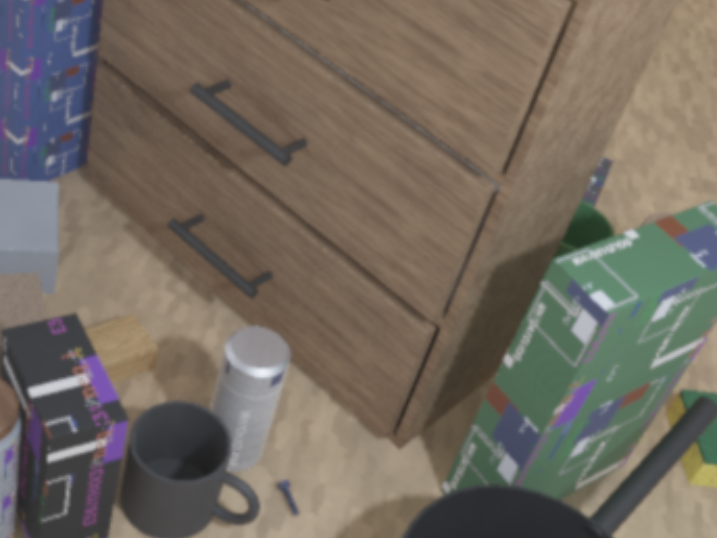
**Question:** Give me the depth of the box located at (603, 351).
**Answer:** 83.9cm

**Question:** distance from camera to the mug located at (180, 455)?
**Answer:** 96.2cm

**Question:** Tell me the distance from the viewpoint to pixel (592, 236).
**Answer:** 120.1cm

**Question:** how far between pixel (472, 46) and the box located at (603, 351)
**Answer:** 24.1cm

**Question:** Camera-to-pixel (492, 261) range?
**Answer:** 90.2cm

